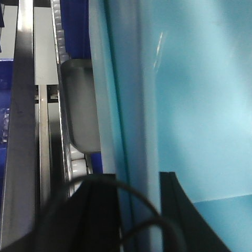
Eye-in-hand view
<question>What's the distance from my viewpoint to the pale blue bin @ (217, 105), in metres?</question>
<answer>0.206 metres.</answer>
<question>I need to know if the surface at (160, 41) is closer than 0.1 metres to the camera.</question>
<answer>No.</answer>
